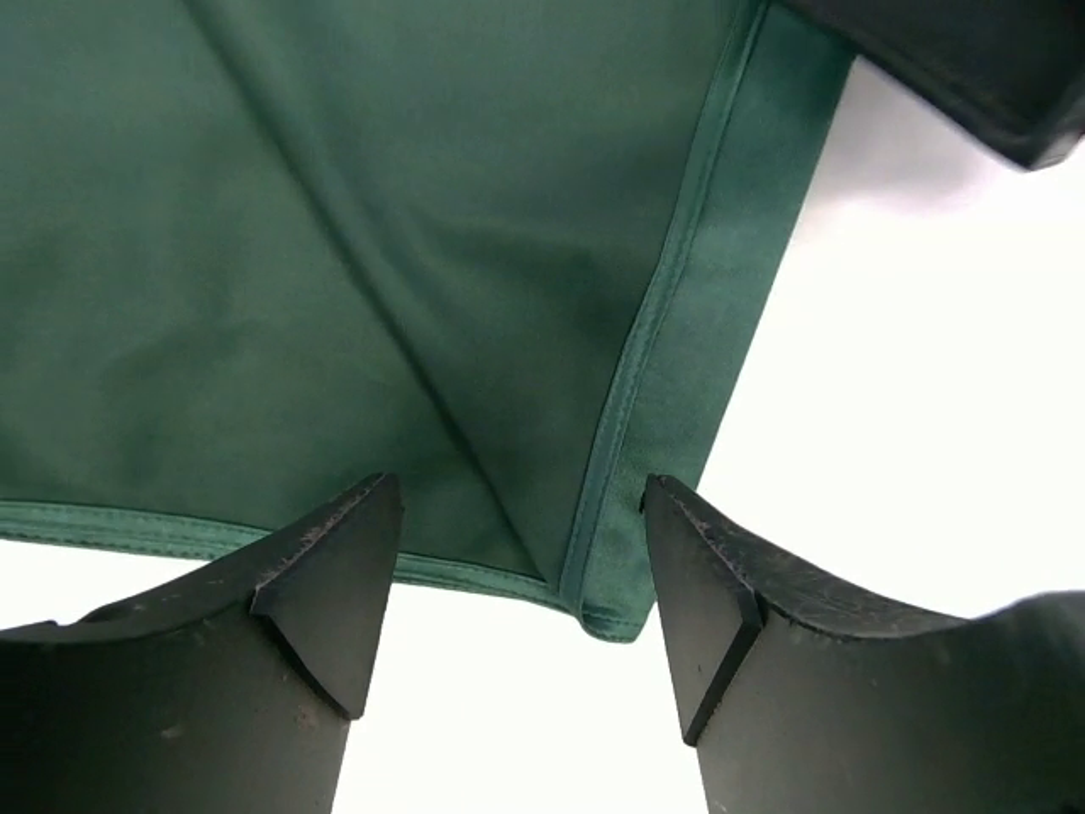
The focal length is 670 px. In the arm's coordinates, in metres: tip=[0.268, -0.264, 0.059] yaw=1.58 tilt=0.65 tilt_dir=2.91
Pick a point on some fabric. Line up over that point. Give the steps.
Fabric: pixel (458, 246)
Going straight down, the gripper lands at: (498, 429)
Offset right in the image ≈ -0.010 m
Offset up in the image ≈ 0.052 m
Image right, in the arm's axes = (cos(yaw), sin(yaw)) = (cos(1.58), sin(1.58)) = (-0.009, 1.000)
Image up, in the arm's axes = (-sin(yaw), cos(yaw)) = (-1.000, -0.009)
Move = offset right * image right + offset up * image up = -0.010 * (-0.009, 1.000) + 0.052 * (-1.000, -0.009) = (-0.052, -0.010) m
Target = tip + move = (0.268, -0.264) + (-0.052, -0.010) = (0.216, -0.274) m
Length of the move = sqrt((-0.052)^2 + (-0.010)^2) = 0.053 m
Lined up already (within 0.02 m)? 0.053 >= 0.02, so no
